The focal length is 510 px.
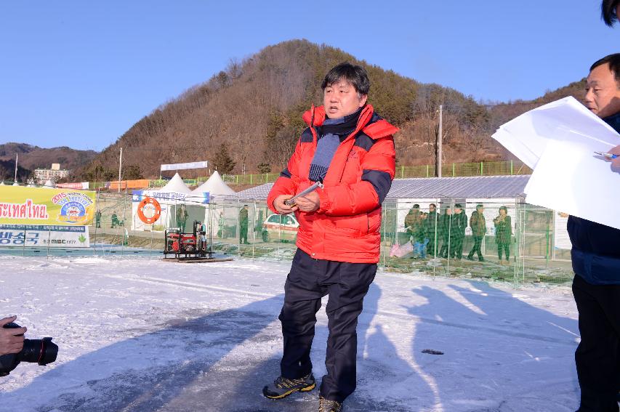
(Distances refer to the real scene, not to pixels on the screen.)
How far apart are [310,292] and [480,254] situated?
10.3 m

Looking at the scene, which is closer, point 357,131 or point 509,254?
point 357,131

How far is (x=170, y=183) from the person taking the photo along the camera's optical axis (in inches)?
1059

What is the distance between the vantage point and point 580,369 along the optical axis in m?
2.32

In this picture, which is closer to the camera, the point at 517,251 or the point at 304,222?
the point at 304,222

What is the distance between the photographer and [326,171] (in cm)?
275

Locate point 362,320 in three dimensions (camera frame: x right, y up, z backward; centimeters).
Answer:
(54, -119, -528)

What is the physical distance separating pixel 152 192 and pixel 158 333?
2179 centimetres

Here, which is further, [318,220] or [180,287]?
[180,287]

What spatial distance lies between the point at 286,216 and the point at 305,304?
51.9 feet

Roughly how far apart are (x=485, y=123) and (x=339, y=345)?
74629mm

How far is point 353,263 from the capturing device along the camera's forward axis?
2.73 metres

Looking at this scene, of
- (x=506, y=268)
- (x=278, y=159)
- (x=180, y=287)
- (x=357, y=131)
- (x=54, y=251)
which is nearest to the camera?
(x=357, y=131)

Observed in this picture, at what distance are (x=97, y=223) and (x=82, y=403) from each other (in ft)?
55.3

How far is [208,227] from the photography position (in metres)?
19.7

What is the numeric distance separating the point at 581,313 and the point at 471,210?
502 inches

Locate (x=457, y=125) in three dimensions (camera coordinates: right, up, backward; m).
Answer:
(20.51, 11.22, -70.62)

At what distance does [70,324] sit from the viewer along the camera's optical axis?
15.1 ft

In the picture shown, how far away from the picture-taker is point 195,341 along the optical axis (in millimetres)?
4117

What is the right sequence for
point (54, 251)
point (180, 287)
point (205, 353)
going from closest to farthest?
point (205, 353), point (180, 287), point (54, 251)

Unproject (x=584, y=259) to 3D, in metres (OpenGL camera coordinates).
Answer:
(1.20, -0.23, -2.22)

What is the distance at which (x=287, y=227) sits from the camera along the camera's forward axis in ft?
59.6

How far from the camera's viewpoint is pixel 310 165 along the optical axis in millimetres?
2826
